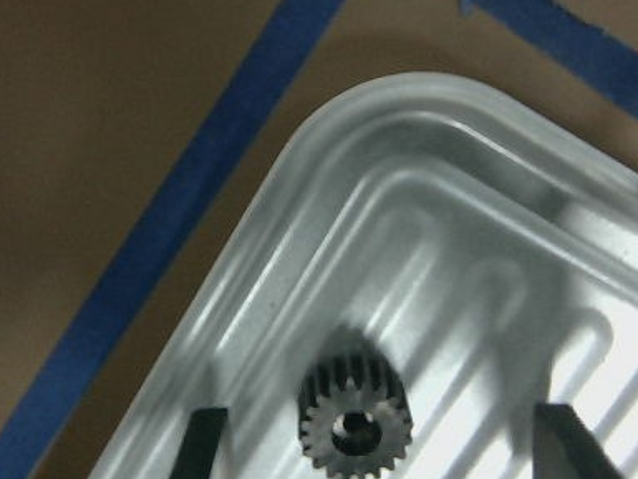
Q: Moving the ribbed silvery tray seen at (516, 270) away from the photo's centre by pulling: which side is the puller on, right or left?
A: Right.
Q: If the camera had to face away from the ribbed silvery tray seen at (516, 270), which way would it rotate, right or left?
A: Left.
